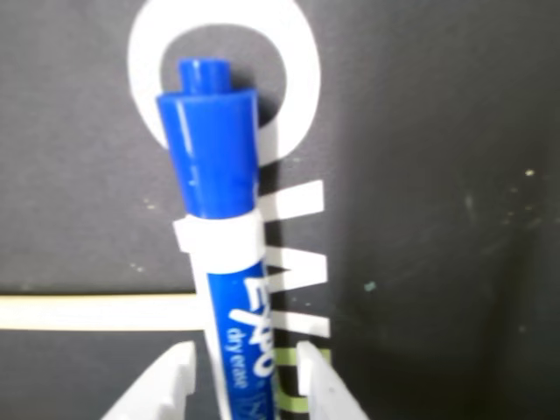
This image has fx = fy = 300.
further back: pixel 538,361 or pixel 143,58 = pixel 538,361
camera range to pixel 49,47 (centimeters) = 6.2
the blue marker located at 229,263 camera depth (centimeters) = 6.3
